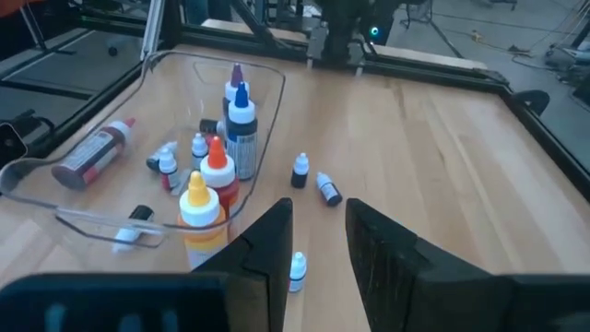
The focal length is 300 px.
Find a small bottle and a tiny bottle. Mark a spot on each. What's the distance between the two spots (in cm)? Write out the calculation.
Small bottle: at (326, 185), depth ≈ 35.0 cm
Tiny bottle: at (169, 166), depth ≈ 31.9 cm
Offset in the image plane ≈ 17.3 cm
Depth offset = 35.0 - 31.9 = 3.1 cm
Straight-line distance = √(offset in the image plane² + depth offset²) = √(17.3² + 3.1²) = 17.6 cm
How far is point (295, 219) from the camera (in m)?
0.329
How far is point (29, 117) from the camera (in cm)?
34.9
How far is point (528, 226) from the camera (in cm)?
36.1
